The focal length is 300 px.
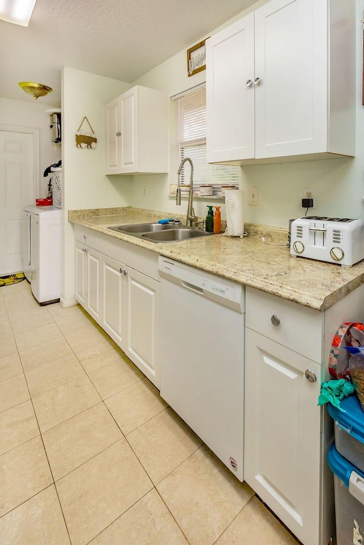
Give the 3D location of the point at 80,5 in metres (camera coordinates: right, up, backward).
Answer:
(-0.65, 1.70, -1.92)

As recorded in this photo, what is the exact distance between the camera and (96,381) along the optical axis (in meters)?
1.97

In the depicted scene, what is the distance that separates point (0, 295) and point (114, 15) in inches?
118

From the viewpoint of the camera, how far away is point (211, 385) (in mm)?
1273

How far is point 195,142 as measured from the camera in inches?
95.4

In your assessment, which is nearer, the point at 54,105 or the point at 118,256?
the point at 118,256

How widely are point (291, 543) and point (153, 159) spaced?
8.52 feet

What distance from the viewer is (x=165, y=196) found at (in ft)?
9.20

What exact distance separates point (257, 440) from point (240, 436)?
82 millimetres

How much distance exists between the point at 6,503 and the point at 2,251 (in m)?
3.71

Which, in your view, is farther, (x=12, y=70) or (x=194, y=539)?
(x=12, y=70)

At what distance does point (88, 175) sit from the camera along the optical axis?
3086 mm

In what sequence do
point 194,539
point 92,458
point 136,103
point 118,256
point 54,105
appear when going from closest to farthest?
point 194,539, point 92,458, point 118,256, point 136,103, point 54,105

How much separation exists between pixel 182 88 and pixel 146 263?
1.66 metres

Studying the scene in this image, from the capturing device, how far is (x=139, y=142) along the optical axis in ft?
8.39

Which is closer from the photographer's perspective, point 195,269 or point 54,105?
point 195,269

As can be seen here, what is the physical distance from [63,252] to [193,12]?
2.26m

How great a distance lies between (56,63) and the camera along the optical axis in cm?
277

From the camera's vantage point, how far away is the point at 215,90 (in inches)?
64.4

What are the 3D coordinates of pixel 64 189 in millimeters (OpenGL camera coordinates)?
(-1152, 817, -2955)

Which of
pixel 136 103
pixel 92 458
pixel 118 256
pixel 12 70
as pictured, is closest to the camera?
pixel 92 458

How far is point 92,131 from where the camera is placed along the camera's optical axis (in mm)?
3031

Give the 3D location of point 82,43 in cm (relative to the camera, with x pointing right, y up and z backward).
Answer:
(-79, 182, -240)
